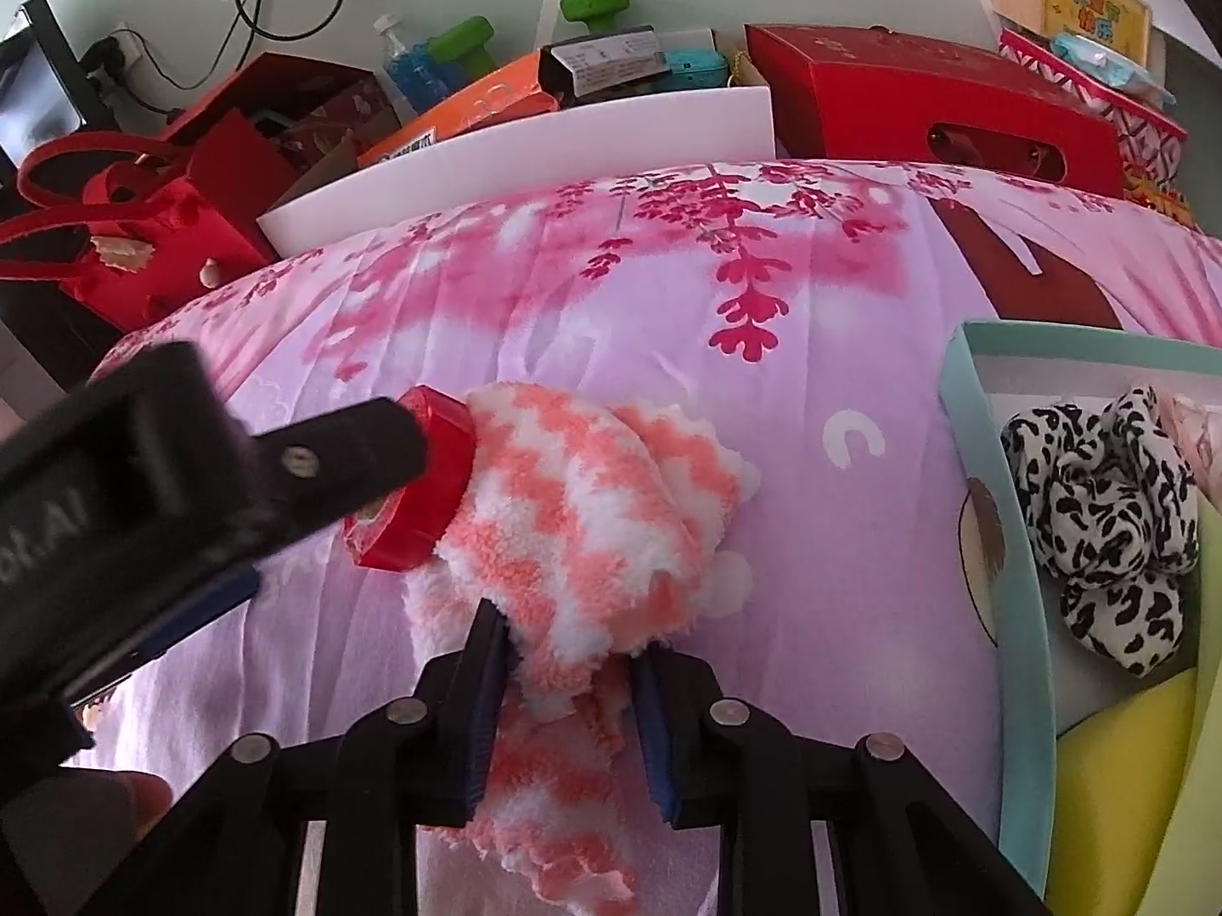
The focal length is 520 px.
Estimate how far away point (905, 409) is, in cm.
13.5
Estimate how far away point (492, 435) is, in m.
0.135
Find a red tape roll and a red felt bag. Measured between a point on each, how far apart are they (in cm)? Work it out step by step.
Red tape roll: at (393, 535), depth ~ 13.0 cm
Red felt bag: at (177, 228), depth ~ 32.5 cm
Difference in the image plane ~ 37.1 cm
Depth difference = 32.5 - 13.0 = 19.5 cm
Distance = sqrt(difference in the image plane**2 + depth difference**2) = sqrt(37.1**2 + 19.5**2) = 41.9 cm
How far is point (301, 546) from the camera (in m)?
0.168
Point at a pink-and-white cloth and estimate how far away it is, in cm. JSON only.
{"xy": [592, 519], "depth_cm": 10.4}
